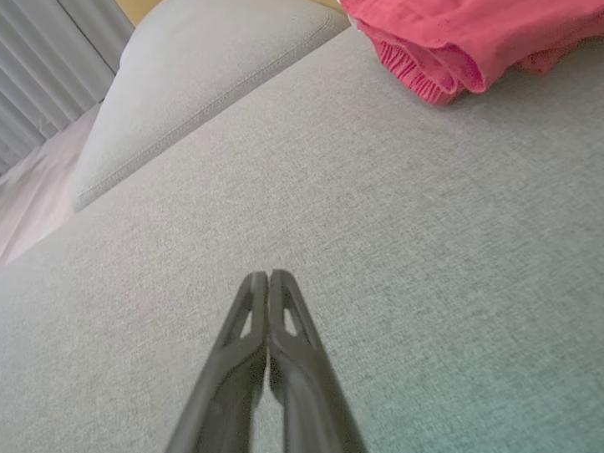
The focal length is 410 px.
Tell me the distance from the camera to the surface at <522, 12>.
about 19.7 cm
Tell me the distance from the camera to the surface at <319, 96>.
about 32.3 cm
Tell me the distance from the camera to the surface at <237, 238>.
about 23.8 cm
